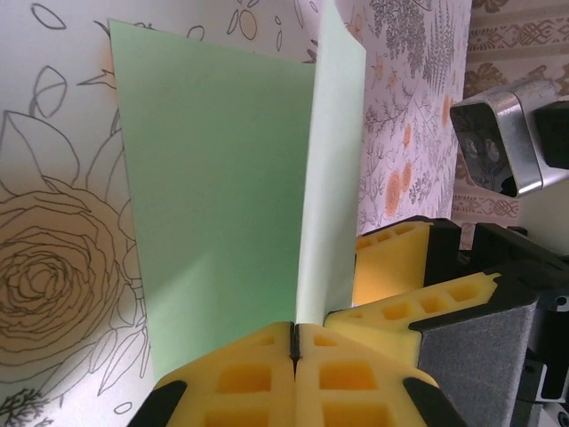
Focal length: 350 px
Point column 231, row 294 sits 13.1 cm from the camera.
Point column 272, row 268 sits 15.2 cm from the camera.
Point column 251, row 173 sits 13.1 cm from the camera.
Point column 480, row 291 sits 11.7 cm from the camera.
